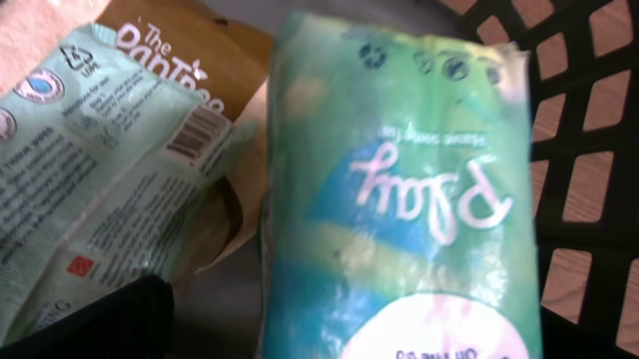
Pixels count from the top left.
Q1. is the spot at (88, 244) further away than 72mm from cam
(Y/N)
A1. Y

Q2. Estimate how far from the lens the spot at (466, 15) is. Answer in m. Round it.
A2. 0.17m

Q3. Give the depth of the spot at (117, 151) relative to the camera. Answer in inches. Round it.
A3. 4in

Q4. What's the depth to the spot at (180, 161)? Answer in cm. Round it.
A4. 12cm

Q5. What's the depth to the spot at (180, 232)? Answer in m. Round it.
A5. 0.12m

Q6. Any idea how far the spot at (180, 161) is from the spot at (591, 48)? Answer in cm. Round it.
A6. 17cm

